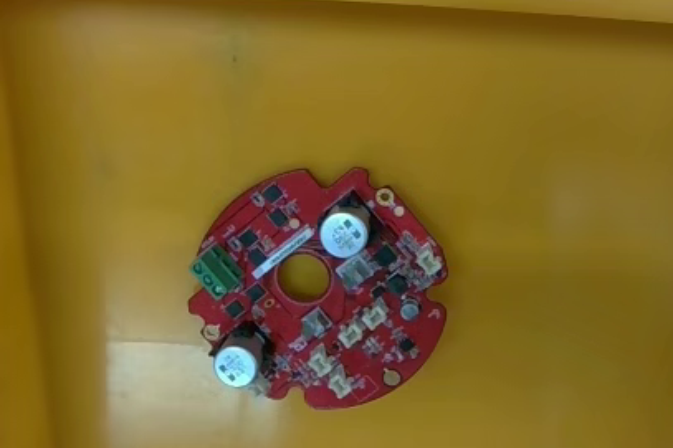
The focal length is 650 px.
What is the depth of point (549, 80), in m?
0.221
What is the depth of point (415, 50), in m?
0.216
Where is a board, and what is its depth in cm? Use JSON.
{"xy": [318, 288], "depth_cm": 24.1}
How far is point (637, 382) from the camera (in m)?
0.266
